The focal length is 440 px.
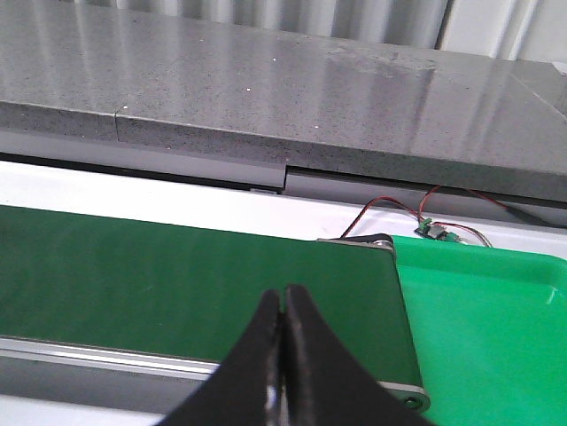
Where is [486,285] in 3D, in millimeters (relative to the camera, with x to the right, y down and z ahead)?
(236, 95, 504)

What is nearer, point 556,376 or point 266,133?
point 556,376

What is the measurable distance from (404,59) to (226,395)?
3.272 feet

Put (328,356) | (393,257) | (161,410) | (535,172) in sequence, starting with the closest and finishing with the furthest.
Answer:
(328,356), (161,410), (393,257), (535,172)

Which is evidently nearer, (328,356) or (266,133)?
(328,356)

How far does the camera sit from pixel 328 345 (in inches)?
3.24

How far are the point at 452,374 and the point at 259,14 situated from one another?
908 millimetres

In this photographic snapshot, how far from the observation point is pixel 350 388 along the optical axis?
0.07m

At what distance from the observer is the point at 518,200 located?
60.4cm

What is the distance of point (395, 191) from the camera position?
610mm

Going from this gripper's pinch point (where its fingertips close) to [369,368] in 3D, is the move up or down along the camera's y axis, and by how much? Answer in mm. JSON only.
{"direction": "down", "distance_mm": 88}

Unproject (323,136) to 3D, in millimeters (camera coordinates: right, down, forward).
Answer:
(58, -89, 584)

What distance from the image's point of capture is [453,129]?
654 mm

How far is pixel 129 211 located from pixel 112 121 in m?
0.12

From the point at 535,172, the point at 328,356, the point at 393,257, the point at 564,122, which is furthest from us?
the point at 564,122

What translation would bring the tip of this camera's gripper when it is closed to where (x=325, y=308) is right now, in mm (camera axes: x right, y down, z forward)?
(34, 56, 246)

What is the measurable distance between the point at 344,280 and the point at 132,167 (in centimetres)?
36.9

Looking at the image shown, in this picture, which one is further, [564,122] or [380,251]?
[564,122]

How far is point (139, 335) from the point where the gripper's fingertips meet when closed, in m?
0.24

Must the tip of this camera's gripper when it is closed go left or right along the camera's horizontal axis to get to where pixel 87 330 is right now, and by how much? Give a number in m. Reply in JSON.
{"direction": "left", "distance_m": 0.143}

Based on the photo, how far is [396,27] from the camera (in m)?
1.04

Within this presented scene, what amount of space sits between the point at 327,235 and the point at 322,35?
2.201ft

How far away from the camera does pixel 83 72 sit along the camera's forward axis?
0.68 m

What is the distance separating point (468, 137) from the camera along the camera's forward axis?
63.4 centimetres

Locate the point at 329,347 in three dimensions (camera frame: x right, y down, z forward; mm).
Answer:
(9, 27, 82)

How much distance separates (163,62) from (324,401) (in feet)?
2.56

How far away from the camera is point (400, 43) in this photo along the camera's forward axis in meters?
1.06
